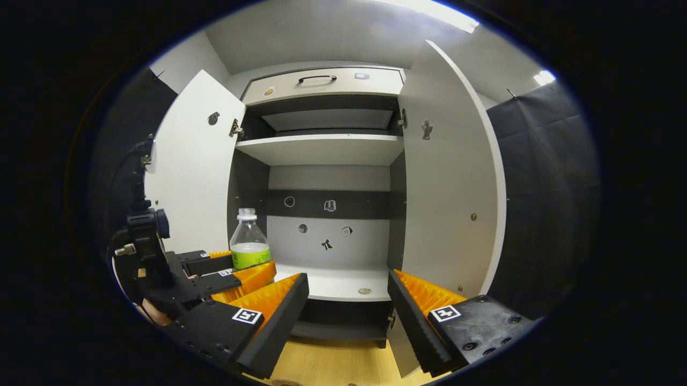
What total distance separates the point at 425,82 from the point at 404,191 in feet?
0.98

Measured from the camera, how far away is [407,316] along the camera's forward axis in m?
0.08

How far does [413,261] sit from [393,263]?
0.22 meters

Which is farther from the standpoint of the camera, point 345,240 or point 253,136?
point 345,240

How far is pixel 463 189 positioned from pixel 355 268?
1.709 feet

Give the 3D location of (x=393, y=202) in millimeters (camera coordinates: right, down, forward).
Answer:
(160, 19, 543)

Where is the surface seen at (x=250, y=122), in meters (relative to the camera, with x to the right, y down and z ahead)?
(-0.311, -0.280, 0.453)

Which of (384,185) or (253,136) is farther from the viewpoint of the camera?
(384,185)

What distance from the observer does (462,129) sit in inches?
5.99

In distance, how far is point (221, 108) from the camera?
299 millimetres

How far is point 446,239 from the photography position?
0.20 m

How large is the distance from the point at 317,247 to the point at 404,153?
477 mm

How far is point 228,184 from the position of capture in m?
0.40

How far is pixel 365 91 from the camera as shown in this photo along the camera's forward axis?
1.258 ft

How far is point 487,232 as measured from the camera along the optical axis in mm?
119

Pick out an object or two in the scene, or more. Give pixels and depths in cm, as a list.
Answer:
- cabinet (327, 160): 57.2 cm
- bottom shelf (333, 287): 42.8 cm

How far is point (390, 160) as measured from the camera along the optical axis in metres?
0.54

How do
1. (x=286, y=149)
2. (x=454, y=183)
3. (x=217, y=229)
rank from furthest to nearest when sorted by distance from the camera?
(x=286, y=149), (x=217, y=229), (x=454, y=183)
